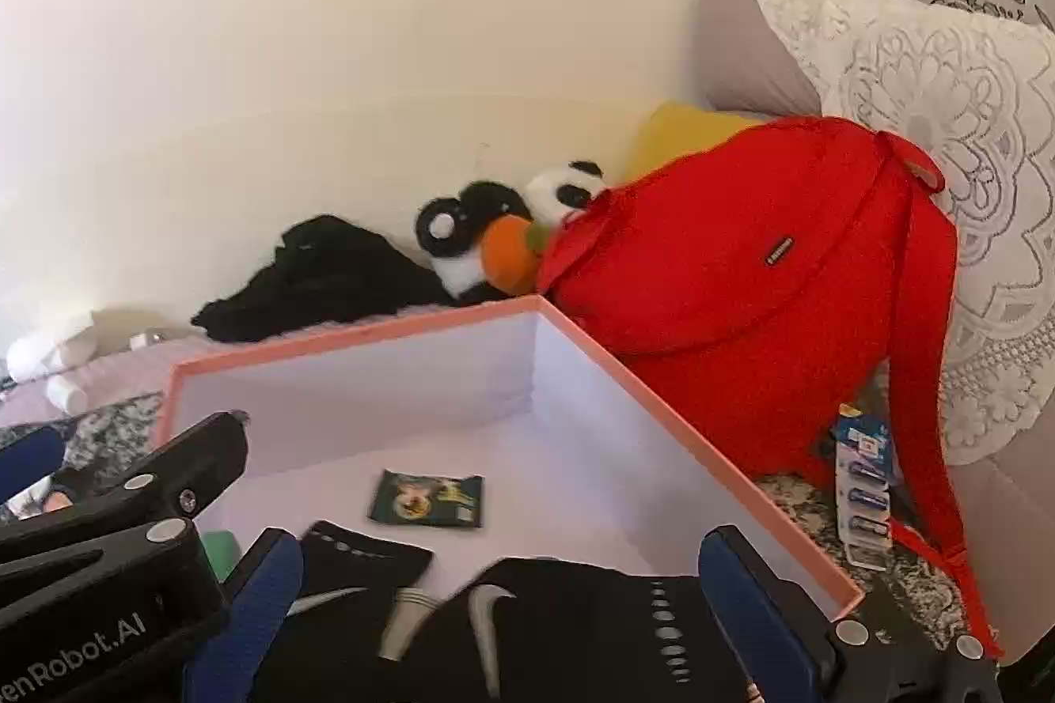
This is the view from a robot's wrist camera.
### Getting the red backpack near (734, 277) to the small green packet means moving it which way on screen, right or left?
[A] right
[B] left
B

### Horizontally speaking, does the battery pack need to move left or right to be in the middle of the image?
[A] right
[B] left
B

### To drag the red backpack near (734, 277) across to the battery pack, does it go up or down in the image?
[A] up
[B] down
B

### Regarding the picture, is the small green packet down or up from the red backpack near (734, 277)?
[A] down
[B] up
A

